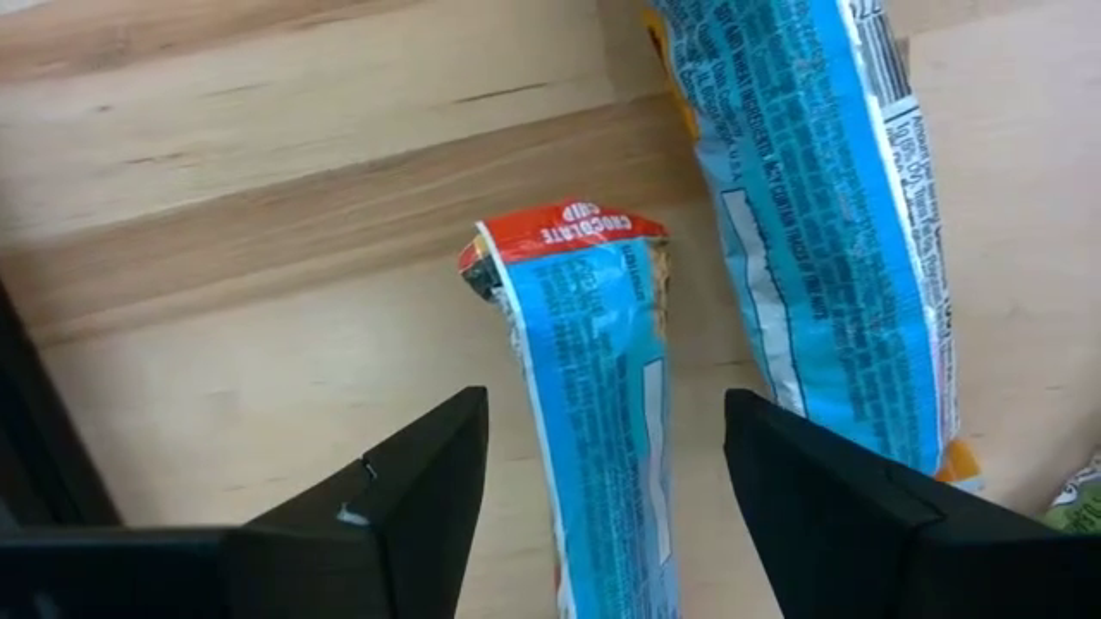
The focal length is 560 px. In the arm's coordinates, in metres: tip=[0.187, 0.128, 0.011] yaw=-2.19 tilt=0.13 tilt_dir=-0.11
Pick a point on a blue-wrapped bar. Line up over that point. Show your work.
Blue-wrapped bar: pixel (592, 429)
Spot straight below the gripper: (606, 412)
Gap right in the picture ~ -0.003 m
Gap up in the picture ~ 0.004 m
Picture right, in the arm's axes = (cos(yaw), sin(yaw)) = (cos(-2.19), sin(-2.19)) = (-0.580, -0.814)
Picture up, in the arm's axes = (-sin(yaw), cos(yaw)) = (0.814, -0.580)
Move = gap right * picture right + gap up * picture up = -0.003 * (-0.580, -0.814) + 0.004 * (0.814, -0.580) = (0.005, 0.000) m
Goal = tip + move = (0.187, 0.128) + (0.005, 0.000) = (0.192, 0.128) m
Distance to move = sqrt(0.005**2 + 0.000**2) = 0.005 m
Lined up before the move (within 0.02 m)? 0.005 < 0.02, so yes
